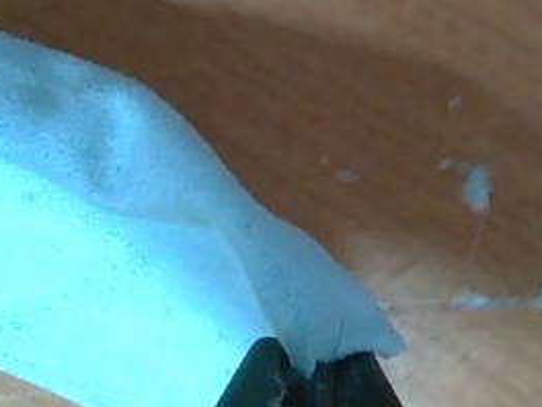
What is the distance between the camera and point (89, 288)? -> roughly 4.5 inches
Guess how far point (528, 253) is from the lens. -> roughly 4.6 inches
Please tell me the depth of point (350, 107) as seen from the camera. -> roughly 4.5 inches
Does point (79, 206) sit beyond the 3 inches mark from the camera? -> yes
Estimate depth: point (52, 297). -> roughly 4.6 inches
